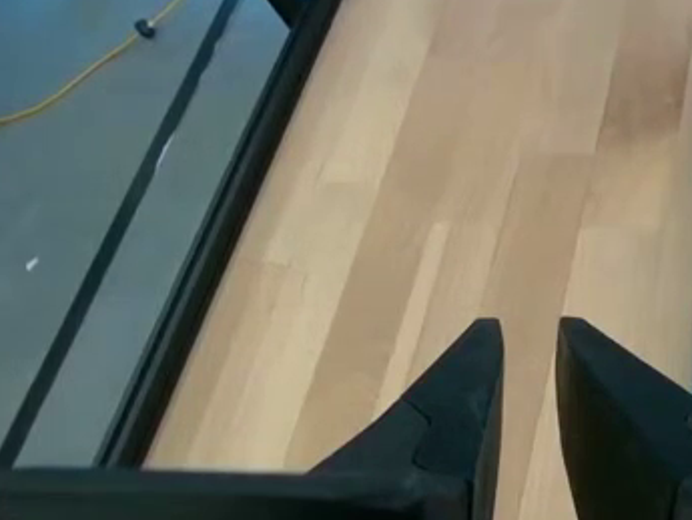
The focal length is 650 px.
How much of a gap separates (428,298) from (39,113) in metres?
2.524

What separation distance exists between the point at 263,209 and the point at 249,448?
172 millimetres

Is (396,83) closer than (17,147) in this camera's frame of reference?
Yes

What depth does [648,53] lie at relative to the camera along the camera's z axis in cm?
39.1

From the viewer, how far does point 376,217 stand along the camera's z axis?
44.3 cm

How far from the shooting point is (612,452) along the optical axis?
72 millimetres

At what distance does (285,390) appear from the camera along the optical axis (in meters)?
0.419

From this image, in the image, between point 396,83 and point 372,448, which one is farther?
point 396,83

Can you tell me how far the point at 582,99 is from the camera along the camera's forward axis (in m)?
0.401

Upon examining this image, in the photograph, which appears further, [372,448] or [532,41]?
[532,41]

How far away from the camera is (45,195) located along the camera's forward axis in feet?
7.588

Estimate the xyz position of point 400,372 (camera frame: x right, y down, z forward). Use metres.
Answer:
(0.033, 0.066, 0.384)

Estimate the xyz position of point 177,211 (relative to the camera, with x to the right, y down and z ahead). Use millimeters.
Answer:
(-471, -141, 1979)

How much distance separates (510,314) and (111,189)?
199.2cm

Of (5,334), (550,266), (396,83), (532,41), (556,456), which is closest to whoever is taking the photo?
(556,456)

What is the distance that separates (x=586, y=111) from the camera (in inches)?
15.58

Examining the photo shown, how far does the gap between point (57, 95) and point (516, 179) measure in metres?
2.521

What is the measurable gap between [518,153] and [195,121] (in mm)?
1857

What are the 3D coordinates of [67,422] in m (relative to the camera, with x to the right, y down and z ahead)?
(-0.691, 0.410, 1.809)

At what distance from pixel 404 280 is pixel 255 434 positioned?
0.426ft

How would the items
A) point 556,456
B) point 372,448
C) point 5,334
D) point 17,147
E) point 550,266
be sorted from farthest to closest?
point 17,147
point 5,334
point 550,266
point 556,456
point 372,448

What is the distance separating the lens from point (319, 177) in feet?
1.584

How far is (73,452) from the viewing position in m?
1.752
